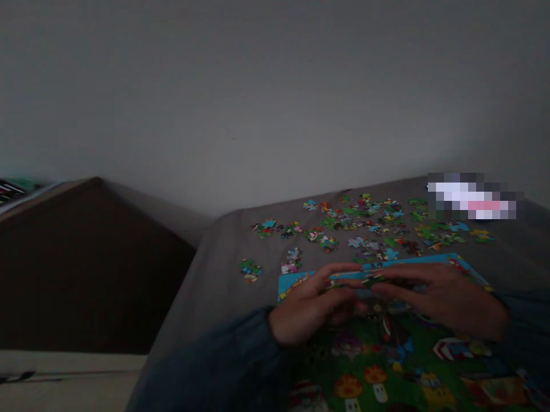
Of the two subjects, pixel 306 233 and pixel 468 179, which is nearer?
pixel 306 233

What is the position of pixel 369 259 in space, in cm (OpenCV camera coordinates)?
(16.5, 12.5, 30.0)

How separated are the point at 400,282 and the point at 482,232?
8.59 inches

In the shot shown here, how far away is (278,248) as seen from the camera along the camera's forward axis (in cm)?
38.2

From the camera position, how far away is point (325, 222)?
0.405 m

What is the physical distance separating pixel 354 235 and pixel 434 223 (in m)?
0.155

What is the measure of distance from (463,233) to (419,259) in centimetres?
11.1

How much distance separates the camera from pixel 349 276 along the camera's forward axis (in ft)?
0.929

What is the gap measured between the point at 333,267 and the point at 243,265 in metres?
0.204

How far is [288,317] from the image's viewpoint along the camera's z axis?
181 mm

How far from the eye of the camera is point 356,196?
0.450 m

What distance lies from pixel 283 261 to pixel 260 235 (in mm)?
107

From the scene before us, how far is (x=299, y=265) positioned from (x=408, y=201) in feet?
1.012

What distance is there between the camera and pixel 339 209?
1.409ft

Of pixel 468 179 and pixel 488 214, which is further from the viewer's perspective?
pixel 468 179

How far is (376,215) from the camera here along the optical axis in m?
0.378

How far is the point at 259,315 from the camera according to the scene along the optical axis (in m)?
0.203

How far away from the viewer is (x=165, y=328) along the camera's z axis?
0.315 metres

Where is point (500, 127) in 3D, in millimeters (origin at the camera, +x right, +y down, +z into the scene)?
(616, -288, 417)

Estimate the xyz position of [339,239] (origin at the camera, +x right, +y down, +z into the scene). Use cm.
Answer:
(13.1, 9.0, 35.6)
